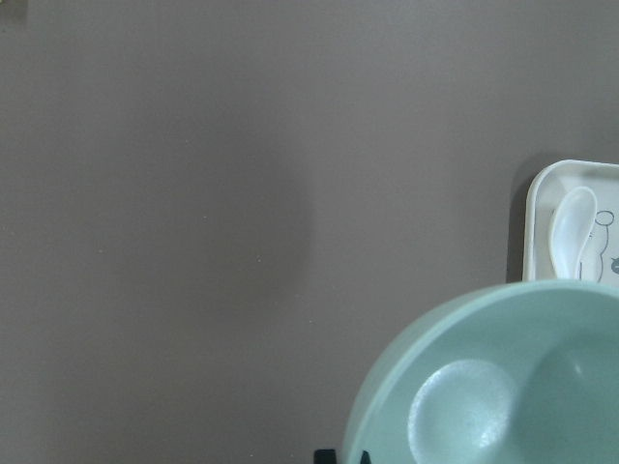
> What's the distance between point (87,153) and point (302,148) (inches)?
It's about 5.3in.
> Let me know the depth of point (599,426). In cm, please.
About 18.9cm from the camera.
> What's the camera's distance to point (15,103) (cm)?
Somewhere near 26.4cm.
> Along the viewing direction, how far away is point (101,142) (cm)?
Roughly 27.5cm.
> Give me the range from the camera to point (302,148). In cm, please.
It's about 30.5cm away.
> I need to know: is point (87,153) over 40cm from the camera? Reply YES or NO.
NO.
